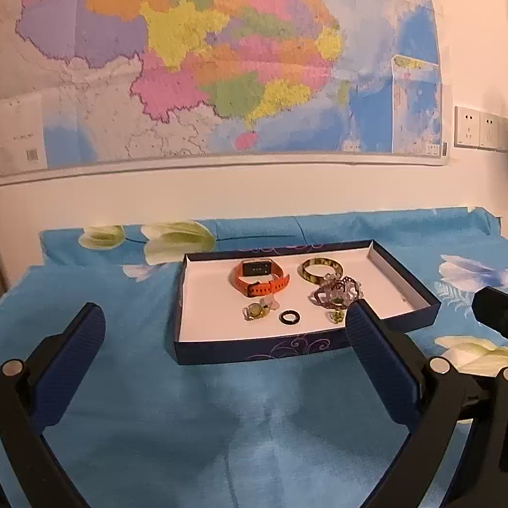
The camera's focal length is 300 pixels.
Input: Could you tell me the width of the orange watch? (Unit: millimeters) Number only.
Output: 77
